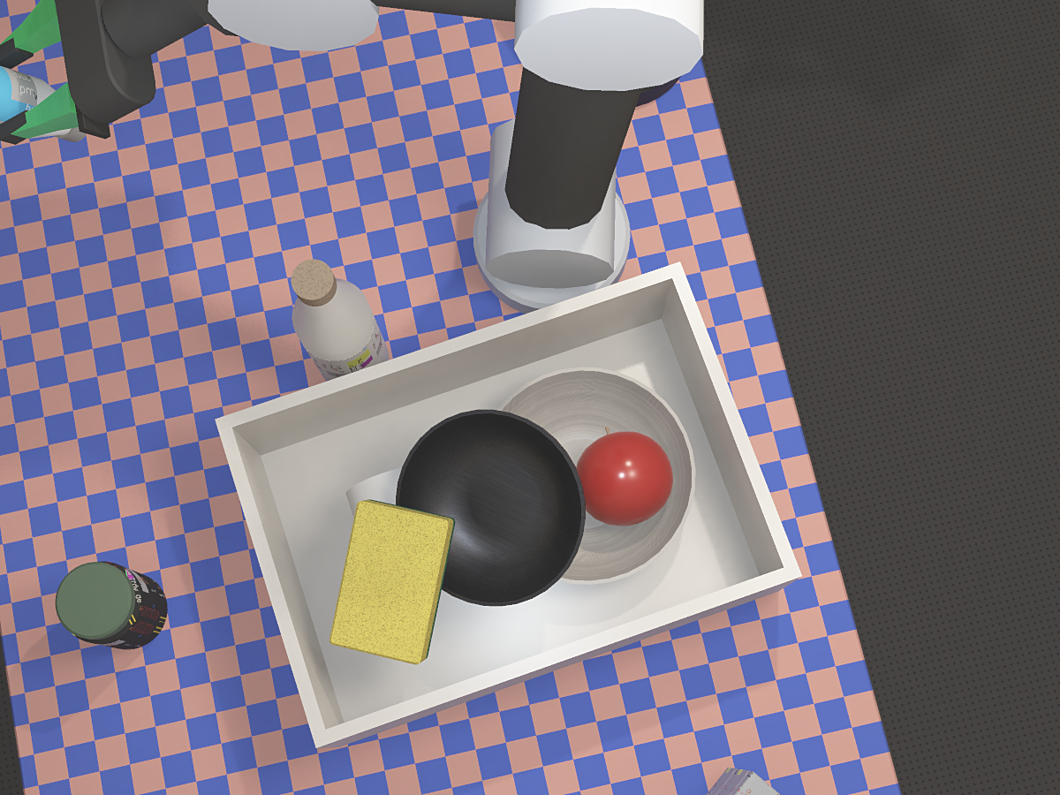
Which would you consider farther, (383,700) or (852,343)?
(852,343)

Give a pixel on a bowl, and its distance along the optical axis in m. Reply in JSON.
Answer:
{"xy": [497, 503], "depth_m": 1.164}

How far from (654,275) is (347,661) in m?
0.40

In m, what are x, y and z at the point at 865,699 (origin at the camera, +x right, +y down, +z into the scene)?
(0.271, 0.244, 1.218)

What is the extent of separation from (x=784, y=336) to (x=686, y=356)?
0.76m

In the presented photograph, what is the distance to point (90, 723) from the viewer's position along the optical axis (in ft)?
4.01

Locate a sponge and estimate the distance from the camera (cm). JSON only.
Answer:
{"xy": [392, 581], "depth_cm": 111.8}

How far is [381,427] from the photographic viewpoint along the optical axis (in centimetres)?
127.0

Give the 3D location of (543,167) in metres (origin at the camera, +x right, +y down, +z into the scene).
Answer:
(0.009, -0.158, 1.036)

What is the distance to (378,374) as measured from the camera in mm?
1160

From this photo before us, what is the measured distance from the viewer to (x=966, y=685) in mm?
1860

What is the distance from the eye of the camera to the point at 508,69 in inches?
52.90

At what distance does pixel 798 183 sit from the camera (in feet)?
6.59

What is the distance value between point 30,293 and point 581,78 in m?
0.66

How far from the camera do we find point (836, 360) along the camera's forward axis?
6.409ft

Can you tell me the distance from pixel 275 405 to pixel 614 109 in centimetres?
37.9

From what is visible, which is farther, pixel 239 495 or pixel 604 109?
pixel 239 495

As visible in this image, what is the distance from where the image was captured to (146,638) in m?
1.21

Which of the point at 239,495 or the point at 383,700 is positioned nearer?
the point at 239,495
